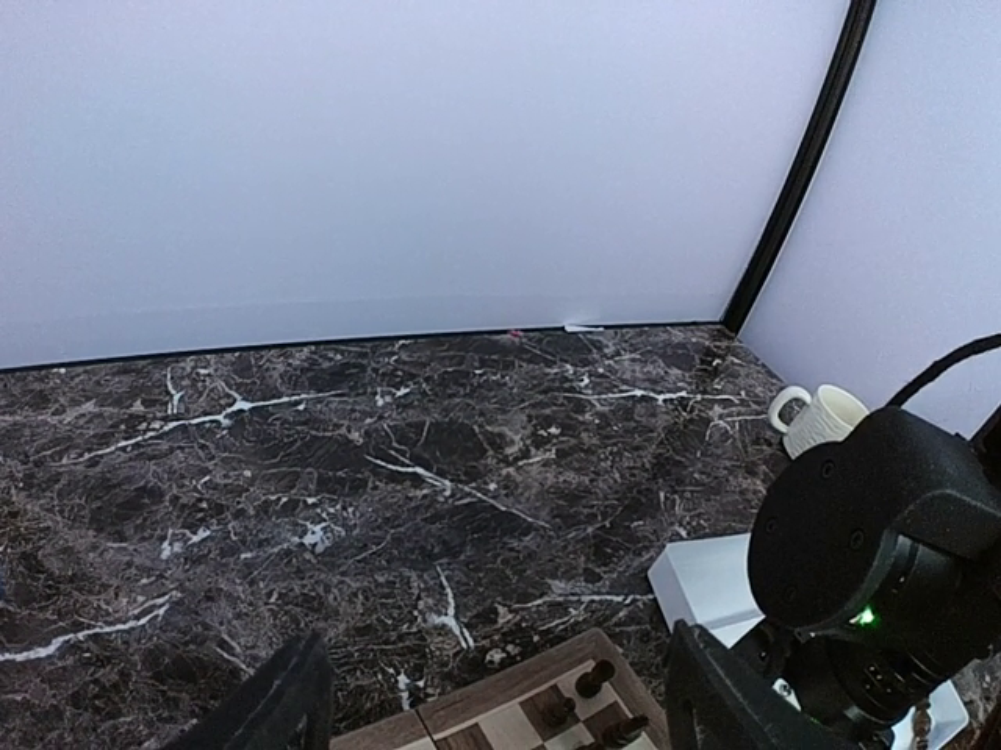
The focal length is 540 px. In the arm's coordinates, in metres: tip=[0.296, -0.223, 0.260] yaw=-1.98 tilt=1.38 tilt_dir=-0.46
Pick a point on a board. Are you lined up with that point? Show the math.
Board: pixel (495, 714)
Going straight down, the gripper lands: below the image
Gap right in the image ≈ 0.053 m
Gap up in the image ≈ 0.067 m
Image right, in the arm's axes = (cos(yaw), sin(yaw)) = (cos(-1.98), sin(-1.98)) = (-0.398, -0.917)
Image up, in the arm's axes = (-sin(yaw), cos(yaw)) = (0.917, -0.398)
Move = gap right × image right + gap up × image up = 0.053 × (-0.398, -0.917) + 0.067 × (0.917, -0.398) = (0.040, -0.075) m
Goal = tip + move = (0.296, -0.223) + (0.040, -0.075) = (0.336, -0.298) m
Distance to move = √(0.040² + (-0.075)²) = 0.085 m
Lined up (within 0.02 m)? 0.085 ≥ 0.02, so no
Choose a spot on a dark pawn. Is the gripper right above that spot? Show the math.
Dark pawn: pixel (588, 683)
Going straight down, the gripper lands: below the image
Gap right in the image ≈ 0.111 m
Gap up in the image ≈ 0.086 m
Image right, in the arm's axes = (cos(yaw), sin(yaw)) = (cos(-1.98), sin(-1.98)) = (-0.398, -0.917)
Image up, in the arm's axes = (-sin(yaw), cos(yaw)) = (0.917, -0.398)
Move = gap right × image right + gap up × image up = 0.111 × (-0.398, -0.917) + 0.086 × (0.917, -0.398) = (0.035, -0.136) m
Goal = tip + move = (0.296, -0.223) + (0.035, -0.136) = (0.331, -0.359) m
Distance to move = √(0.035² + (-0.136)²) = 0.140 m
Lined up (within 0.02 m)? 0.140 ≥ 0.02, so no
